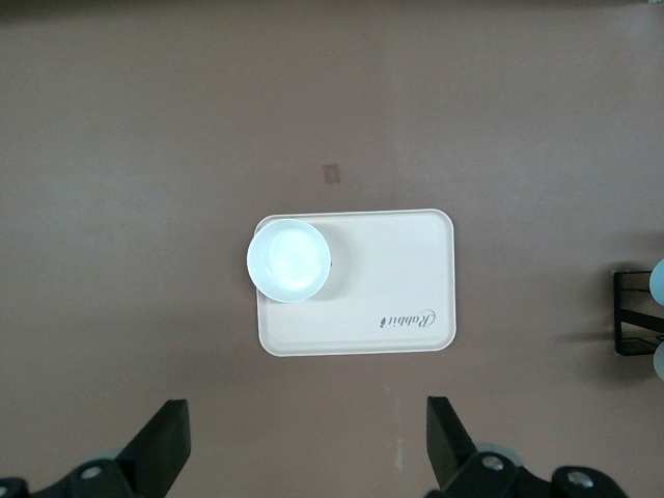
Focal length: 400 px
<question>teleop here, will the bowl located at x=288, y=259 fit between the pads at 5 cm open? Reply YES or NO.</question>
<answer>NO</answer>
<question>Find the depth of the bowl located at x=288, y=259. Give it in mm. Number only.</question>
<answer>609</answer>
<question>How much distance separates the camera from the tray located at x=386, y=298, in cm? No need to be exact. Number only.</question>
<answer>63</answer>
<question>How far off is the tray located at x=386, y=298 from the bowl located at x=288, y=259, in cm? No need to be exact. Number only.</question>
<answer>16</answer>
